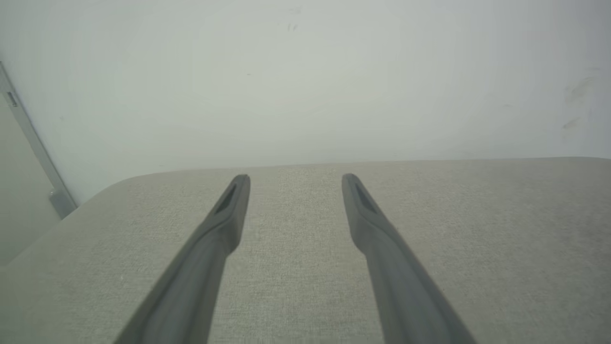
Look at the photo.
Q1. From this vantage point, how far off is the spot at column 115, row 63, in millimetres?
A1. 524

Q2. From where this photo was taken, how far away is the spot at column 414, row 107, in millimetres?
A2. 575

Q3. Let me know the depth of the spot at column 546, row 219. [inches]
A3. 11.1

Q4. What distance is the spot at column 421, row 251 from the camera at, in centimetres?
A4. 24.9

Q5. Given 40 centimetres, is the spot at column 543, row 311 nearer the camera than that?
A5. yes

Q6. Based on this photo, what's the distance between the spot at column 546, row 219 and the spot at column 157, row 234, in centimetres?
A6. 49.4

